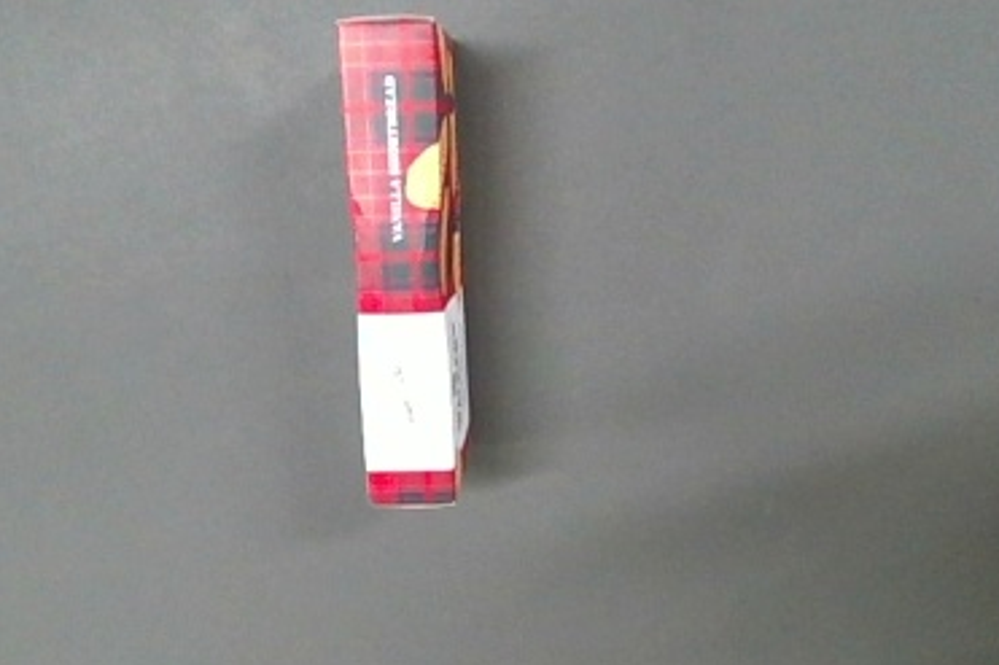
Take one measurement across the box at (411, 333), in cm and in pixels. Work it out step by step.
Physical span ≈ 21.0 cm
Edges: (393, 18), (421, 504)
Span in the image = √((421 - 393)² + (504 - 18)²) = 487 px
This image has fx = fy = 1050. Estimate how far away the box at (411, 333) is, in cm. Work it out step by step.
Distance from the camera = focal length × physical span / span in the image = 1050 × 21.0 / 487 = 45.3 cm
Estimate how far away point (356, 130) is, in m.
0.437
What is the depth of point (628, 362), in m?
0.568
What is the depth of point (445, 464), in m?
0.486
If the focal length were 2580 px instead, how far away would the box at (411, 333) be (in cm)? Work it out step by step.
Distance from the camera = focal length × physical span / span in the image = 2580 × 21.0 / 487 = 111.3 cm
